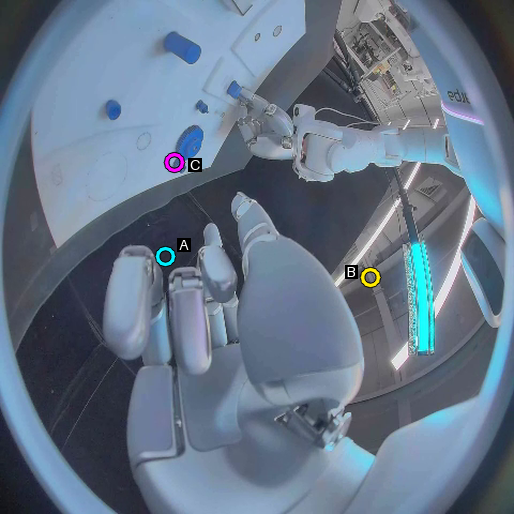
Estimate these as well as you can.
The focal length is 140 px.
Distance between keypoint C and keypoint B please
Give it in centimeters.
275.4 centimetres
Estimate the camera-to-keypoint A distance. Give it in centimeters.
73.2 centimetres
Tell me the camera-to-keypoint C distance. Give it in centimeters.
24.2 centimetres
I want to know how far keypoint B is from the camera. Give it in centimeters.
193.4 centimetres
